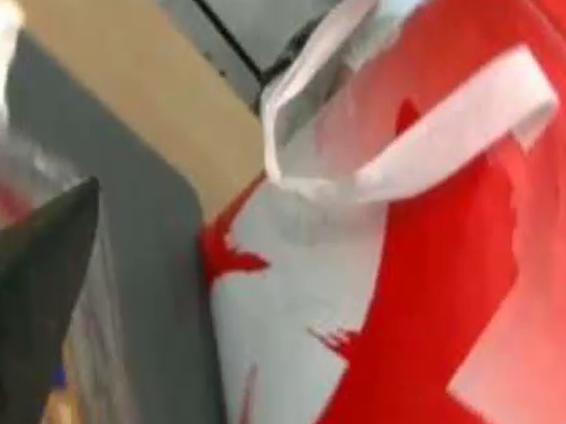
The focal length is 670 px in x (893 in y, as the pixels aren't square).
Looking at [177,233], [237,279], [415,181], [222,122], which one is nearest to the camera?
[415,181]

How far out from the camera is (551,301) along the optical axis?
0.289 m

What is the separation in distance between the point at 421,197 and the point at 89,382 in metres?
0.179

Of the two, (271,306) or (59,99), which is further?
(59,99)

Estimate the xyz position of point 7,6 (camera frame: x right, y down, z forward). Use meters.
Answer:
(-0.146, -0.082, 0.350)

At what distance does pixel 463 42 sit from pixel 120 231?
233 millimetres

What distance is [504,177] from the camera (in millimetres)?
299

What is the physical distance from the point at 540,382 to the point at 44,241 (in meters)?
0.246

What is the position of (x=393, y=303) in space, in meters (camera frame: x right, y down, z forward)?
(0.054, 0.033, 0.320)

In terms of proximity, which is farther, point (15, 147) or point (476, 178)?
point (15, 147)

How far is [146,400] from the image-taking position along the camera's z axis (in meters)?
0.366

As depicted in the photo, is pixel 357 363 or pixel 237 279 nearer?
pixel 357 363

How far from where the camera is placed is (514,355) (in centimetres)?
29.2

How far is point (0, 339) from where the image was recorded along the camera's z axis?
0.290 feet

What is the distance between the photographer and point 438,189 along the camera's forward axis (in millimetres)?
315

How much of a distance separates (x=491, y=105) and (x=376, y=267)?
8.3 centimetres

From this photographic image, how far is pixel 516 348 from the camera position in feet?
0.958

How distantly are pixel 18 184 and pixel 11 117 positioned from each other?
0.043 meters

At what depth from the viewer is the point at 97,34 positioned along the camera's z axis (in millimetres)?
560

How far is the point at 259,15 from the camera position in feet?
12.529

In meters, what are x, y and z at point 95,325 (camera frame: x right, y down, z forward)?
(-0.102, 0.046, 0.361)

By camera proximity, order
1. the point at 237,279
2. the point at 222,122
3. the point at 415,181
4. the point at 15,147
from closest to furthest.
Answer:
1. the point at 415,181
2. the point at 15,147
3. the point at 237,279
4. the point at 222,122

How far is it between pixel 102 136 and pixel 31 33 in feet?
0.233
